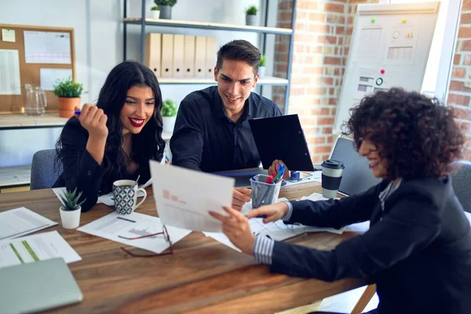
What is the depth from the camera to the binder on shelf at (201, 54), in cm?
328.1
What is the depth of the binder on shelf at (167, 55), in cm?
312.5
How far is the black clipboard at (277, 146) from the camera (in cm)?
173.4
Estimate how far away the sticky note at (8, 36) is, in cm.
279.1
